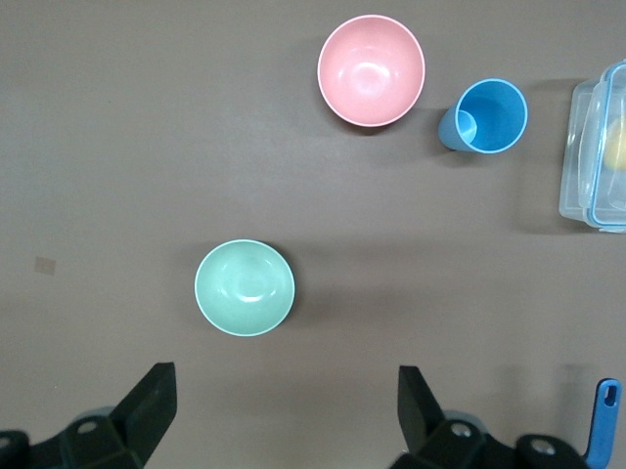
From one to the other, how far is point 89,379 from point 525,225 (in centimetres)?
70.4

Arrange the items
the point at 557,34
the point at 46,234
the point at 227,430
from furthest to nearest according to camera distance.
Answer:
the point at 227,430 → the point at 46,234 → the point at 557,34

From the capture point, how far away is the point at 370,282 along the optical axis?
1.853 feet

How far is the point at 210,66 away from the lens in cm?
52.4

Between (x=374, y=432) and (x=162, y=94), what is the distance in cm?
60.0

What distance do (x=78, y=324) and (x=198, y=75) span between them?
413 millimetres

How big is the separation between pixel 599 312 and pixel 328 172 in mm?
463

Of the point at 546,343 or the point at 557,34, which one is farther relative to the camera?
the point at 546,343

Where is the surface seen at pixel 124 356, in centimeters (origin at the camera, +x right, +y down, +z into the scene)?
(-29.4, 18.5, 57.9)

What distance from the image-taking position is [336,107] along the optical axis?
50.0 centimetres

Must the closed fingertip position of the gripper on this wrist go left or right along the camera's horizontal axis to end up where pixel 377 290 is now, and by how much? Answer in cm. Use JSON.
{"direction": "right", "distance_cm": 10.3}

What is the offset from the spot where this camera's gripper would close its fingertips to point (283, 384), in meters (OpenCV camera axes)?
(-0.039, 0.171, 0.423)

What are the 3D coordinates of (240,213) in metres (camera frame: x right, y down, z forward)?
(-0.110, -0.033, 0.552)

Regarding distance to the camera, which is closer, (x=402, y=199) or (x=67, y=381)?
(x=402, y=199)

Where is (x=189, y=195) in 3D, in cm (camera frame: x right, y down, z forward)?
(-18.3, -5.8, 54.8)

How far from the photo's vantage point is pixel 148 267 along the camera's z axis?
1.844ft

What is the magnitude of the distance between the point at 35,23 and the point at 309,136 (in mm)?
405

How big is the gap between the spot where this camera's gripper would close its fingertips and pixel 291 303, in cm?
36.7

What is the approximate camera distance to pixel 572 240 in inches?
21.90

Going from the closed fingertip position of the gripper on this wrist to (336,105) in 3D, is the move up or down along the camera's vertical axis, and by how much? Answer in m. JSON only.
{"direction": "up", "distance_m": 0.234}

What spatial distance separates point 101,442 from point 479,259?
0.550 m

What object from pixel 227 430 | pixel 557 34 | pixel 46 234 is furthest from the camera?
pixel 227 430

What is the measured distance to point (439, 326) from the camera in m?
0.573

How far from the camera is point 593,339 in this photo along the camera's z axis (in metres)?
0.576

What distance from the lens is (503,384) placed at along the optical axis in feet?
1.920

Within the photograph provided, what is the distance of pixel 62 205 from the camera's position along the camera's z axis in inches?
21.59

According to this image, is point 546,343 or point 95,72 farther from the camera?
point 546,343
